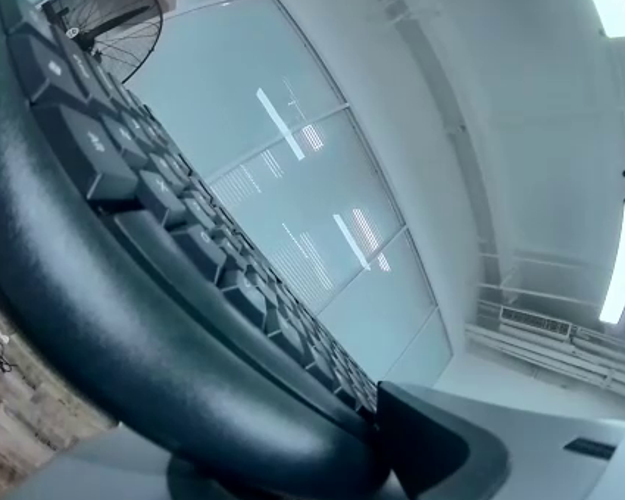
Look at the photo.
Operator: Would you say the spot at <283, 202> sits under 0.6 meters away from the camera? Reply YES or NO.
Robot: NO
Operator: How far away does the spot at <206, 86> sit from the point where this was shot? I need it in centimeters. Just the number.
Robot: 107.6
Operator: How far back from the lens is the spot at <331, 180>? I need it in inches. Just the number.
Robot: 58.7
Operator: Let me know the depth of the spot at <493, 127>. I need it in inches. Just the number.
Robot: 61.3
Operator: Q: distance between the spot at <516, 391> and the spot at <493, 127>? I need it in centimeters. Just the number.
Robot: 314.7
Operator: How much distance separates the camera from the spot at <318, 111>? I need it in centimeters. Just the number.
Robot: 139.7
